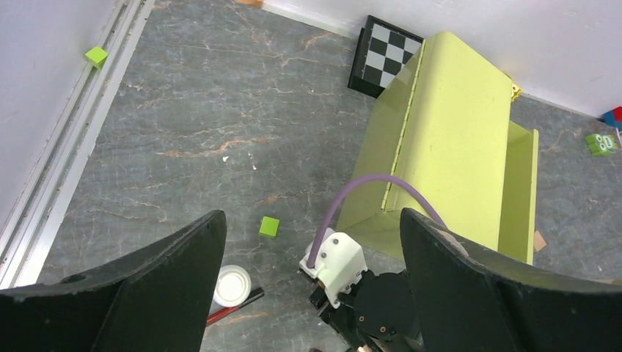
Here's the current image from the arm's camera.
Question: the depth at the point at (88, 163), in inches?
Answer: 17.6 inches

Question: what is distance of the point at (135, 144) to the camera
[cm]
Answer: 47.2 centimetres

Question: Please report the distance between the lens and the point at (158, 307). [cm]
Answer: 8.5 centimetres

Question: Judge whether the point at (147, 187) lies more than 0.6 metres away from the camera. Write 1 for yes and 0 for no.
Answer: 0

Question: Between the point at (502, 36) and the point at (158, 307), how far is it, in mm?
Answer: 758 millimetres

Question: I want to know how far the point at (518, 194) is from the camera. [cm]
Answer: 49.9 centimetres

